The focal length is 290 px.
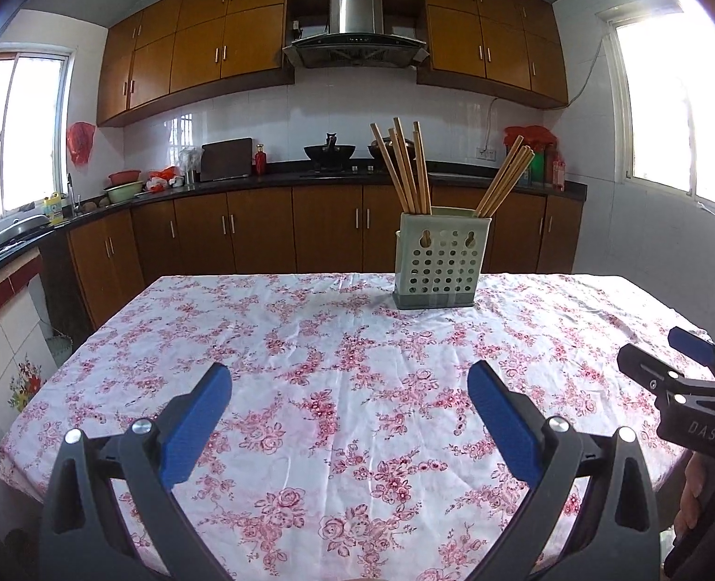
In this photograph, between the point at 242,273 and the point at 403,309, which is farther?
the point at 242,273

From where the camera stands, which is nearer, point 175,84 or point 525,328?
point 525,328

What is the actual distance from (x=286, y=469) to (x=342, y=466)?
44 millimetres

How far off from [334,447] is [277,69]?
6.227 feet

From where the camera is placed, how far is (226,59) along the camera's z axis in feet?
4.003

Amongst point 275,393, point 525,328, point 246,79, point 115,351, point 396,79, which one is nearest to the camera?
point 275,393

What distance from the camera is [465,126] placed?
179.5cm

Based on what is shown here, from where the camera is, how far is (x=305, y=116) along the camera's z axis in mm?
1747

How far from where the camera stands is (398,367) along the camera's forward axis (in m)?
0.305

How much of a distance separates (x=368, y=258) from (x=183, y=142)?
68.71 inches

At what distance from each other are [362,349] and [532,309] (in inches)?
12.02

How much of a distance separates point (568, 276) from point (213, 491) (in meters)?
0.758

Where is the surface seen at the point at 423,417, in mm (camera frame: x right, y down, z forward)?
(60, 115, 239)

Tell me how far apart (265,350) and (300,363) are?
0.166 ft

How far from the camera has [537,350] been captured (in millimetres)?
319

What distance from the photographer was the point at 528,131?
164.8 cm

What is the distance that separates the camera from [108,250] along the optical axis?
1215 mm

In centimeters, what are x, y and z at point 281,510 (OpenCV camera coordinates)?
(-5.2, 15.4, 15.2)

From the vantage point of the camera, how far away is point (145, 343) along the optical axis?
313 mm

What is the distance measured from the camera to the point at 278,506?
0.509ft

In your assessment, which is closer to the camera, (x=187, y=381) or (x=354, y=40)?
(x=187, y=381)

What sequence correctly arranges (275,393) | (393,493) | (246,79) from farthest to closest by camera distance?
1. (246,79)
2. (275,393)
3. (393,493)

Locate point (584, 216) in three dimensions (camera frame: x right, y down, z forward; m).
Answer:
(1.585, -0.508, 1.487)
